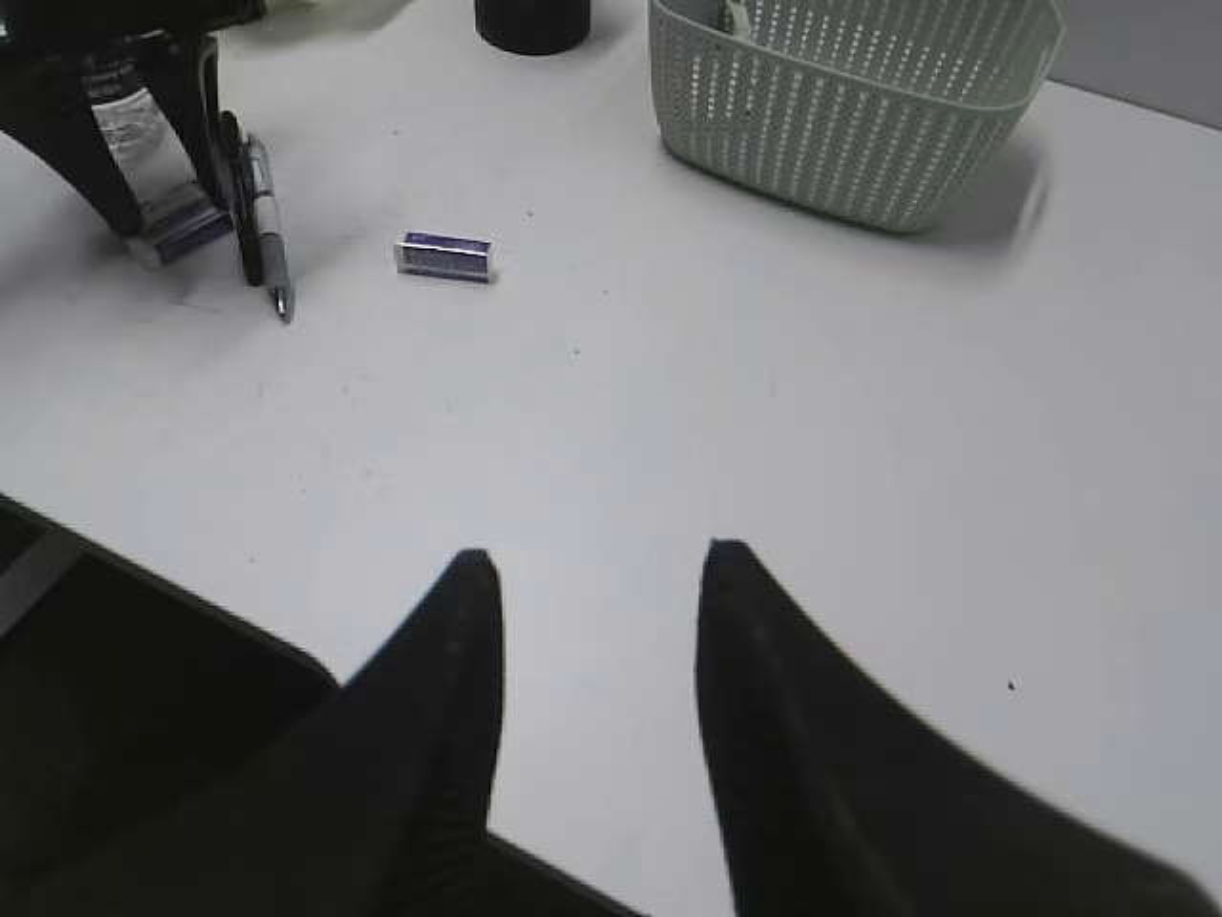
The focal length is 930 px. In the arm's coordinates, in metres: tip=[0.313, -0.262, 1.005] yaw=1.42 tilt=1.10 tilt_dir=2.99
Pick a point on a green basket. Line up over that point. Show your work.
Green basket: at (860, 96)
Where the gripper would land: below the image
Error right in the image ≈ 0.128 m
Error up in the image ≈ 0.341 m
Image right, in the arm's axes = (cos(yaw), sin(yaw)) = (cos(1.42), sin(1.42)) = (0.150, 0.989)
Image up, in the arm's axes = (-sin(yaw), cos(yaw)) = (-0.989, 0.150)
Move = error right × image right + error up × image up = 0.128 × (0.150, 0.989) + 0.341 × (-0.989, 0.150) = (-0.318, 0.178) m
Goal = tip + move = (0.313, -0.262) + (-0.318, 0.178) = (-0.005, -0.084) m
Length of the move = √((-0.318)² + 0.178²) = 0.364 m
Lined up before moving (within 0.02 m)? 0.364 ≥ 0.02, so no
